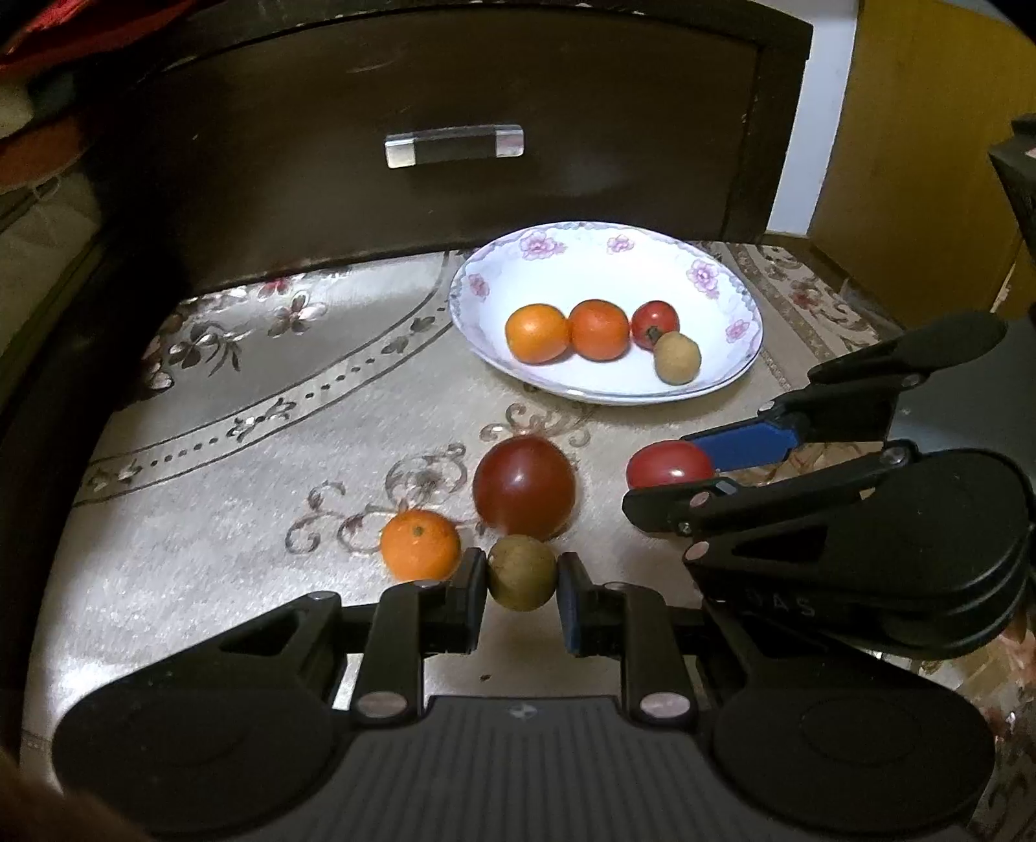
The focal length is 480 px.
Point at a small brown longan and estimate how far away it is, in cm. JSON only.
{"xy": [522, 571], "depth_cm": 13.9}
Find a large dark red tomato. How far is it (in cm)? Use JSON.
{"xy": [522, 487], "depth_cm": 17.8}
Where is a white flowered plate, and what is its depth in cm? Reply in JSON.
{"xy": [726, 304], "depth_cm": 27.5}
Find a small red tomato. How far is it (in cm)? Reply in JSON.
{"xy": [656, 323], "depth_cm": 25.2}
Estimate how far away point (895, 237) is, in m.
0.575
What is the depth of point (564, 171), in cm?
30.8
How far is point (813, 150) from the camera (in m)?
0.656
